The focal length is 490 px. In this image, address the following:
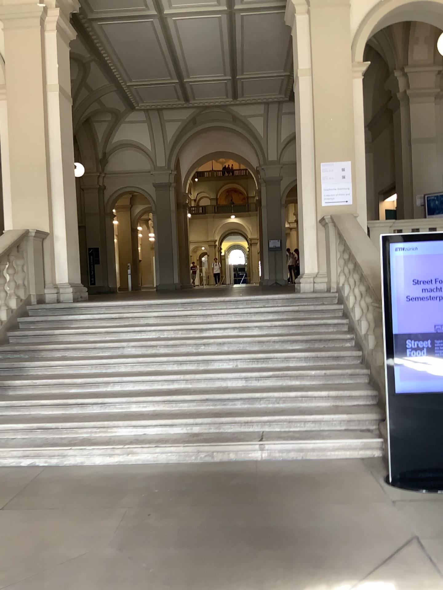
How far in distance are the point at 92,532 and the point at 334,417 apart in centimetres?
233

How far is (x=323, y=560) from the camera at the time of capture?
266 centimetres

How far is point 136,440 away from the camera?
439 centimetres

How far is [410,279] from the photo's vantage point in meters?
3.60

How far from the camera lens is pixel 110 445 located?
4367mm

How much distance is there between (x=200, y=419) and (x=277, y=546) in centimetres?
175

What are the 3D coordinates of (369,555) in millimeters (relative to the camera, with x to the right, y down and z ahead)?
(810, 1457, 2689)

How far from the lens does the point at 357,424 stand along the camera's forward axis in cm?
439

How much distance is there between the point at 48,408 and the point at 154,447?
1.12 metres

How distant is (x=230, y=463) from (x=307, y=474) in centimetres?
64

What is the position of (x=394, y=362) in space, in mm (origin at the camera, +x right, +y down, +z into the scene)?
(1298, 547, 3680)

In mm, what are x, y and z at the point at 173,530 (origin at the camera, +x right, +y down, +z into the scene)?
(-292, 1487, 3033)

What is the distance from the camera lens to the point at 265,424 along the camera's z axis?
4375 millimetres

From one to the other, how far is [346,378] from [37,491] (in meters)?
3.00

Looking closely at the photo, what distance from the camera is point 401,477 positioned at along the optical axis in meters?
3.51

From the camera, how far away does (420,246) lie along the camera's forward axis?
3.56 m

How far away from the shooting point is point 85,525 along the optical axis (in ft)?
10.3
